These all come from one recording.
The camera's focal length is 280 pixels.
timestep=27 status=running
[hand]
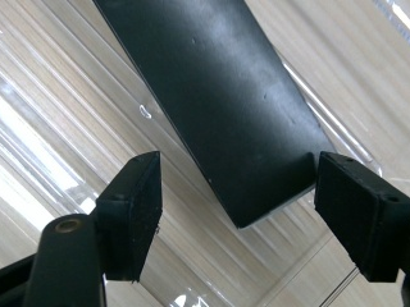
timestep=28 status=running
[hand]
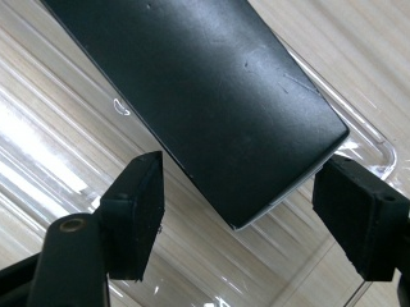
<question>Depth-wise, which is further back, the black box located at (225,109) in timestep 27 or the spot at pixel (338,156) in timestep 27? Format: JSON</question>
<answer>{"value": "black box located at (225,109) in timestep 27"}</answer>
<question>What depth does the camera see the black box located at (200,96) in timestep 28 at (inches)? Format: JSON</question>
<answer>{"value_in": 3.6}</answer>
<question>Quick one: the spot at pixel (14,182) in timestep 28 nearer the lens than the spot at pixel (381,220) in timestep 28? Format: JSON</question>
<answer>{"value": false}</answer>
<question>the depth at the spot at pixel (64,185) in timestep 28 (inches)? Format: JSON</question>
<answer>{"value_in": 5.5}</answer>
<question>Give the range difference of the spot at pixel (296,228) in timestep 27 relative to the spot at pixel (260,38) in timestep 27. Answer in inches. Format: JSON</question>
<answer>{"value_in": 1.7}</answer>
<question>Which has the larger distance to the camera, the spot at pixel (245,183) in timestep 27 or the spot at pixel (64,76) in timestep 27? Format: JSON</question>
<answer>{"value": "spot at pixel (64,76) in timestep 27"}</answer>
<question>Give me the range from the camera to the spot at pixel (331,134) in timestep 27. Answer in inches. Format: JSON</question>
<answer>{"value_in": 6.6}</answer>
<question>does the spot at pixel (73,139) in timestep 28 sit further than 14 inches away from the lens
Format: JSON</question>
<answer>{"value": false}</answer>
